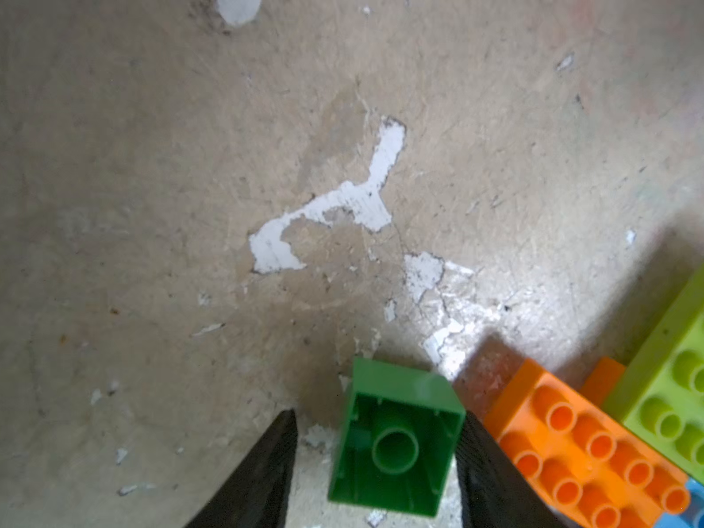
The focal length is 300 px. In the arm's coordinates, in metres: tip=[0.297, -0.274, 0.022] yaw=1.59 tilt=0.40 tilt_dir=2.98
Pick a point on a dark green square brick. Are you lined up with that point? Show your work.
Dark green square brick: pixel (394, 453)
Spot straight below the gripper: (379, 429)
Offset right in the image ≈ 0.004 m
Offset up in the image ≈ 0.000 m
Image right, in the arm's axes = (cos(yaw), sin(yaw)) = (cos(1.59), sin(1.59)) = (-0.019, 1.000)
Image up, in the arm's axes = (-sin(yaw), cos(yaw)) = (-1.000, -0.019)
Move = offset right × image right + offset up × image up = 0.004 × (-0.019, 1.000) + 0.000 × (-1.000, -0.019) = (0.000, 0.004) m
Goal = tip + move = (0.297, -0.274) + (0.000, 0.004) = (0.297, -0.270) m
Length of the move = √(0.000² + 0.004²) = 0.004 m
Lined up (within 0.02 m)? 0.004 < 0.02, so yes
